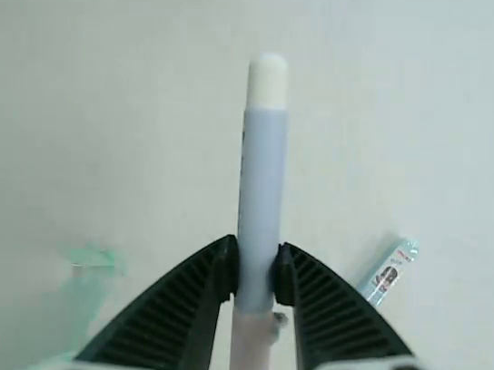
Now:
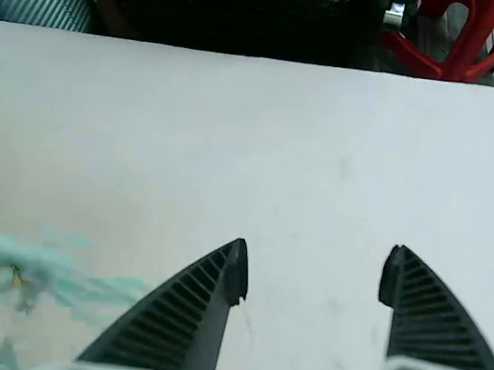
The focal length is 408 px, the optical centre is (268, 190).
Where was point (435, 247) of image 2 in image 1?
[380, 158]
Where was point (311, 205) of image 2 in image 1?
[240, 135]
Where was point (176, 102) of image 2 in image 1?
[62, 36]
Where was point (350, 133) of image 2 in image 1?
[274, 40]
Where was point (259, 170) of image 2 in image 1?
[175, 104]
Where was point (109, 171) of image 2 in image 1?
[3, 137]
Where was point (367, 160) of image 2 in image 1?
[297, 71]
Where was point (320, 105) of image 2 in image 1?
[234, 10]
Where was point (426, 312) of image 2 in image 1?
on the gripper
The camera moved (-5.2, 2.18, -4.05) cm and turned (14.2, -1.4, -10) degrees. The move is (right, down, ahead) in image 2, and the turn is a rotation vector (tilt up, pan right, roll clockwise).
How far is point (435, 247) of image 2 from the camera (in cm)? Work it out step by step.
Same point in image 1: (380, 158)
Lens distortion: small
With the camera's turn undone = (380, 158) rotated by (-14.2, 1.4, 10) degrees = (388, 281)
Shift in x = 388 - 435 = -47 px
Pixels from centre = 388 - 268 = 120 px
Depth = (focal length × move right - pixels from centre × move ahead) / shift = (408 × (-5.2) - 120 × (-4.05)) / (-47) = (-2121.6 - (-486)) / (-47) = -1635.6 / (-47) = 34.8 cm
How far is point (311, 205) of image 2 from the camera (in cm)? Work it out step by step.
Same point in image 1: (240, 135)
Lens distortion: small
With the camera's turn undone = (240, 135) rotated by (-14.2, 1.4, 10) degrees = (251, 233)
Shift in x = 251 - 311 = -60 px
Pixels from centre = 251 - 268 = -17 px
Depth = (focal length × move right - pixels from centre × move ahead) / shift = (408 × (-5.2) - (-17) × (-4.05)) / (-60) = (-2121.6 - 68.85) / (-60) = -2190.45 / (-60) = 36.5 cm
